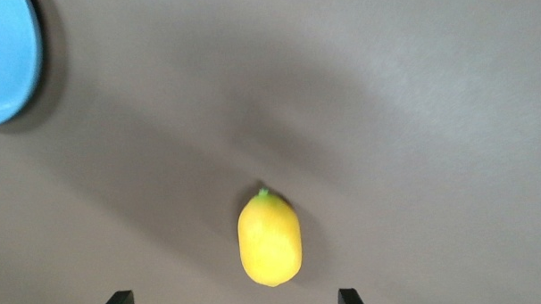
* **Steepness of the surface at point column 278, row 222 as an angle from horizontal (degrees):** 60
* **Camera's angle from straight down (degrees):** 17
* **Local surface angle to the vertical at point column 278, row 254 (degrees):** 61
